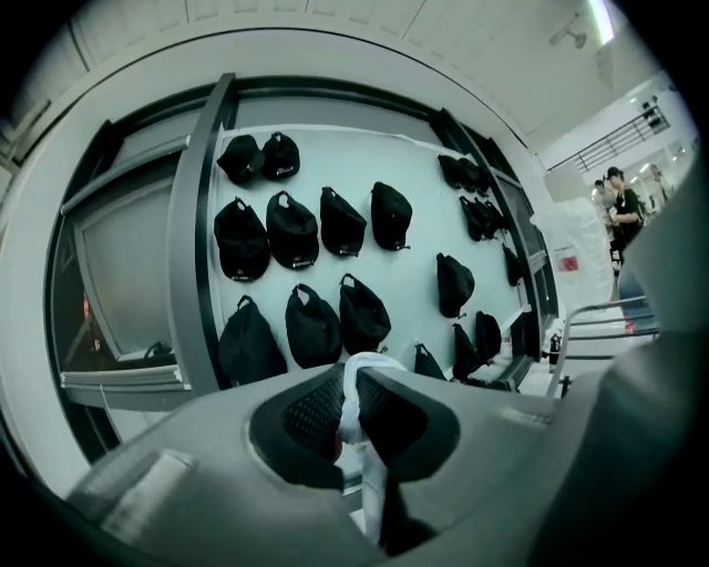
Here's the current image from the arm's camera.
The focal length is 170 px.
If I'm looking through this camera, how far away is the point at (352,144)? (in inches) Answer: 26.3
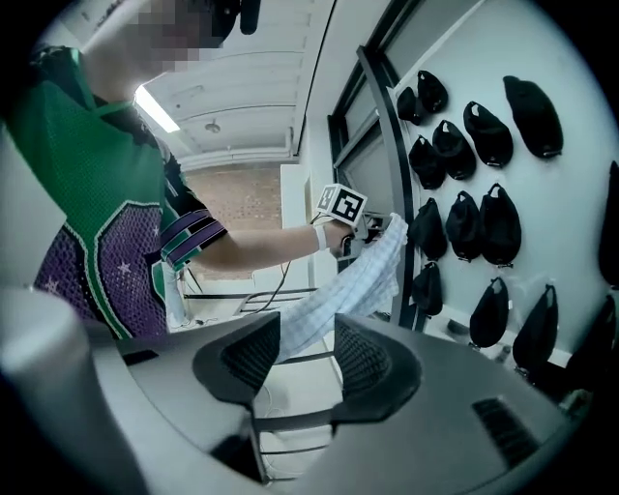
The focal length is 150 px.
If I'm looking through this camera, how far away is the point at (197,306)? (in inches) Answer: 83.6
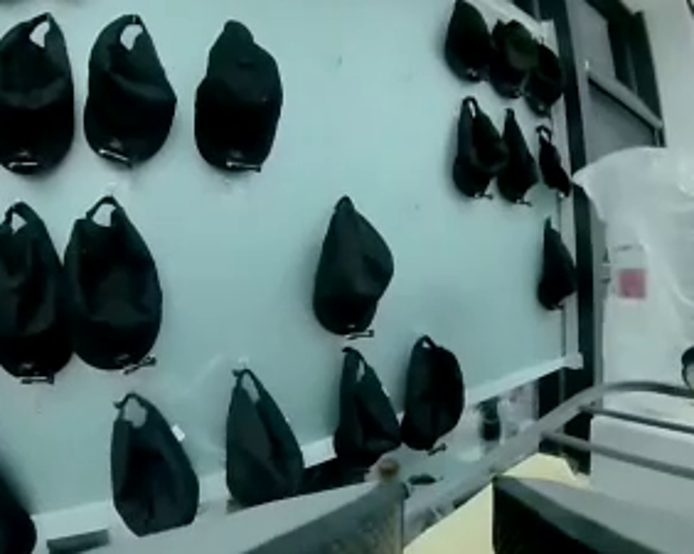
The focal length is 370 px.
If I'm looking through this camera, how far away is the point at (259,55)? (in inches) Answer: 24.1
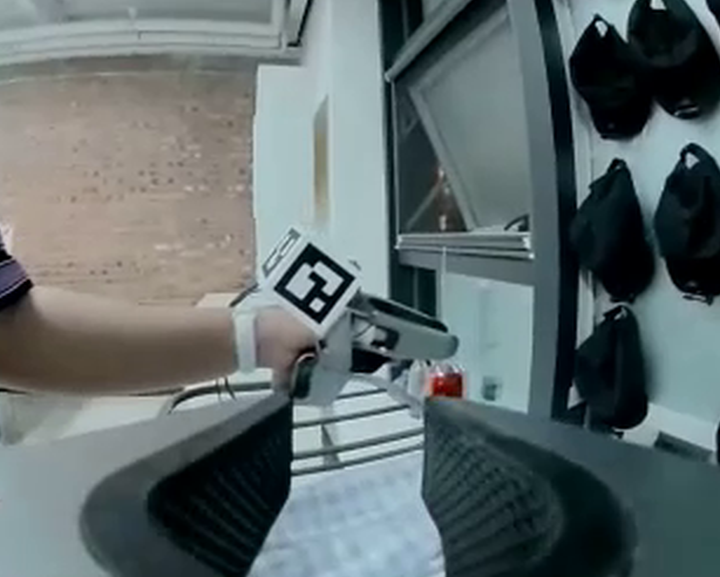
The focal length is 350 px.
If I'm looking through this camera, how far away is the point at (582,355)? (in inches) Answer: 28.0
